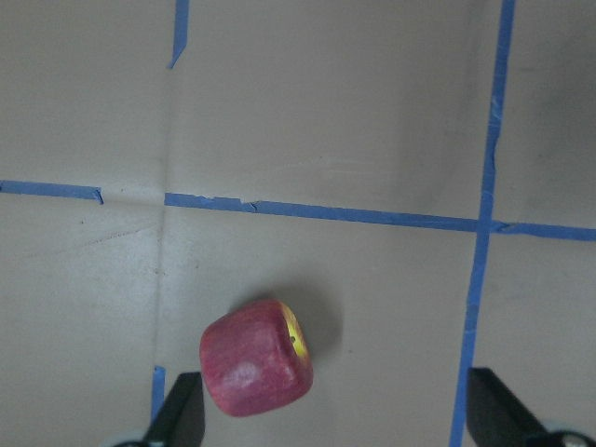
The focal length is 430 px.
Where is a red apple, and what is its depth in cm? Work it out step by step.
Location: (253, 353)
Endpoints: (237, 310), (270, 409)
Span in the image = sqrt((270 - 237)^2 + (409 - 310)^2) = 104 px
Real span ≈ 6.9 cm
Distance from the camera = focal length * real span / span in the image = 430 * 6.9 / 104 = 28.5 cm
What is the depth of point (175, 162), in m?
0.334
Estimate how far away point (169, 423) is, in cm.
11.3
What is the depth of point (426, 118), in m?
0.327
